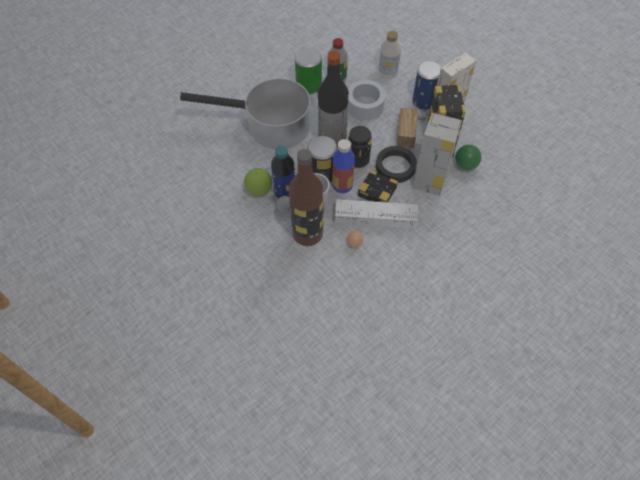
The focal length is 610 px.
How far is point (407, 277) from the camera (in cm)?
143.4
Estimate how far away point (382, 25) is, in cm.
188.9
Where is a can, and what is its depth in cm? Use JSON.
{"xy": [322, 155], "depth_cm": 148.4}
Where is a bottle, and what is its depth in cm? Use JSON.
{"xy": [389, 56], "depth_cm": 169.8}
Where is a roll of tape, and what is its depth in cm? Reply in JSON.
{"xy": [400, 153], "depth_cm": 161.1}
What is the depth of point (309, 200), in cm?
131.9
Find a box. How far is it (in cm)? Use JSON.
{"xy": [376, 213], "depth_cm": 148.6}
